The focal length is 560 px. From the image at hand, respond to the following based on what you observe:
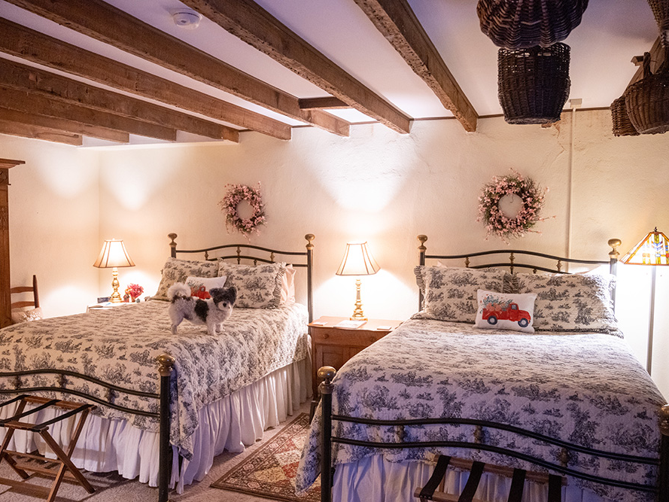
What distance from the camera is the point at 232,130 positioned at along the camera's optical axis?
17.2 ft

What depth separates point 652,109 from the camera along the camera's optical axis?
2354 millimetres

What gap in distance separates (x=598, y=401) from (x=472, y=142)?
276cm

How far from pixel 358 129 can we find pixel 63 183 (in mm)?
3069

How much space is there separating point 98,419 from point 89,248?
3.14m

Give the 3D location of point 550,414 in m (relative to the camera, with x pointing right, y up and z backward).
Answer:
(0.91, -0.69, -2.34)

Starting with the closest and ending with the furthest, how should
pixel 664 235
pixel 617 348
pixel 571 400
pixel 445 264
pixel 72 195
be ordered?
pixel 571 400 → pixel 617 348 → pixel 664 235 → pixel 445 264 → pixel 72 195

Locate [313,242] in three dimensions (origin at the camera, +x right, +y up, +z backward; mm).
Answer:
(-195, 77, -5136)

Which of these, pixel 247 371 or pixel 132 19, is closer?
pixel 132 19

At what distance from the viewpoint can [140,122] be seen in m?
4.88

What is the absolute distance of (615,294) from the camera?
4.22 m

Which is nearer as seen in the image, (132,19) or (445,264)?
(132,19)

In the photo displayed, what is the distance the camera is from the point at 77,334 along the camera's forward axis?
3426 mm

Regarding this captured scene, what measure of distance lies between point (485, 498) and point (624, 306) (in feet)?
7.99

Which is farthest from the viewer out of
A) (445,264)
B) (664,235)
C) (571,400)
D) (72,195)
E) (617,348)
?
(72,195)

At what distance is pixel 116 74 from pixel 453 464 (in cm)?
275

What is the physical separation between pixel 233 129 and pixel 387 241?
1810 millimetres

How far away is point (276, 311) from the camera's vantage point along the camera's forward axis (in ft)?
14.7

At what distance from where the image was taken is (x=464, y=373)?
8.51 ft

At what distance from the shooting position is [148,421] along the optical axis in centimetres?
307

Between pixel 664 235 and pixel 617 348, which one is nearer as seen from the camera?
pixel 617 348

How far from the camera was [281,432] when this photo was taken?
13.3 feet

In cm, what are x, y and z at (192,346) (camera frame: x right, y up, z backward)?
(-84, -56, -327)
